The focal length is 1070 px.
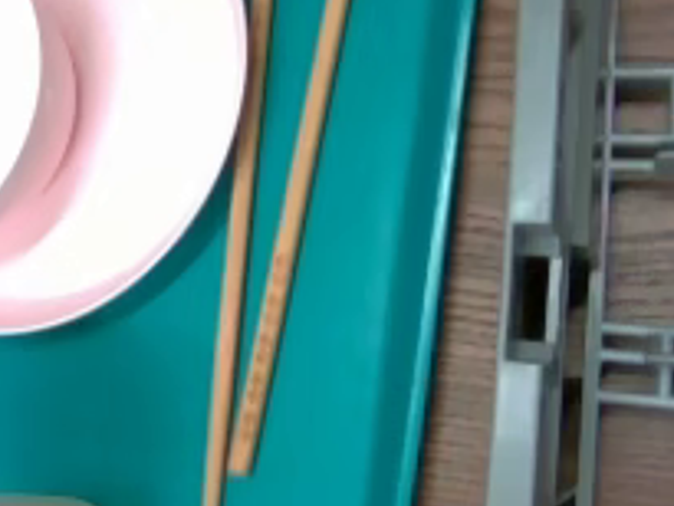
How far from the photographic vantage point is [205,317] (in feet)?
1.186

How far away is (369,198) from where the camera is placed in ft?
1.155

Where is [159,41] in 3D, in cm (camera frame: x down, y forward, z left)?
(-7.4, 36.7, 6.1)

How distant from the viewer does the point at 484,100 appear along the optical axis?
1.134ft

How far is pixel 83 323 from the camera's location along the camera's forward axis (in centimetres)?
37.3

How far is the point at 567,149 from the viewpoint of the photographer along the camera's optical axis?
0.256 metres

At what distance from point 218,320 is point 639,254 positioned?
0.413 feet

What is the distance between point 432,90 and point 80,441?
0.550 feet

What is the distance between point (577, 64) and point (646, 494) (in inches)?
4.97

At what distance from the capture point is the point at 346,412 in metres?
0.346

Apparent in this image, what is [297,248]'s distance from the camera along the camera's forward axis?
35.4 cm

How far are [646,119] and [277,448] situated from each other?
0.480 feet

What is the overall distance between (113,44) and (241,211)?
0.079 meters

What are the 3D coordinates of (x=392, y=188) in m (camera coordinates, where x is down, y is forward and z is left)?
(-0.020, 0.351, -0.016)

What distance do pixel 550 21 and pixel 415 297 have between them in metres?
0.119

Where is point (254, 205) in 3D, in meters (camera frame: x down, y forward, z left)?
(-0.016, 0.360, 0.028)

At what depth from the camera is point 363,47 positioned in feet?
1.172

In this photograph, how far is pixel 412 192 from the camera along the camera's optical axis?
349 mm
